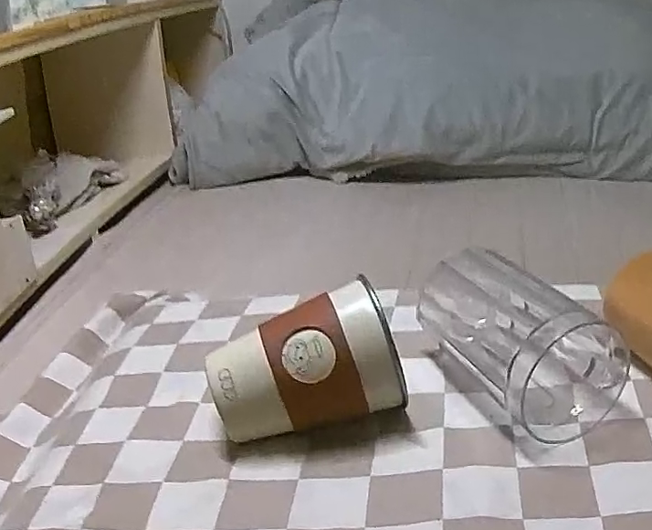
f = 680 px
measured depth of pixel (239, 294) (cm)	71.7
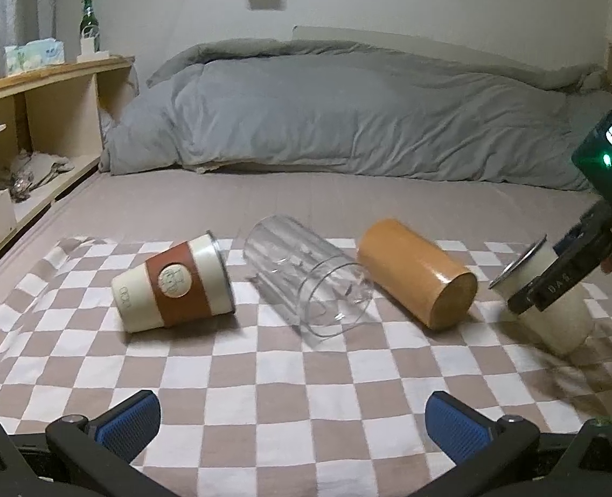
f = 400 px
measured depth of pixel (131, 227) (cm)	68.4
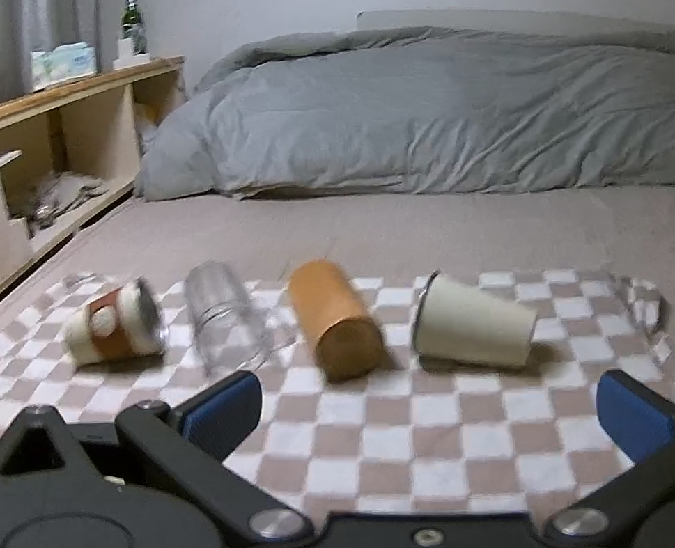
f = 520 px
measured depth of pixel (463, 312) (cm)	44.6
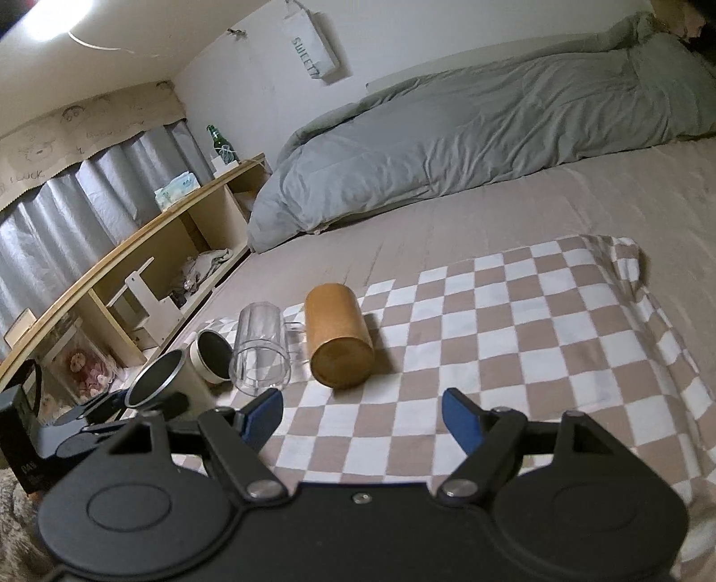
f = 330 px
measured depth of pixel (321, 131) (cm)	115.9
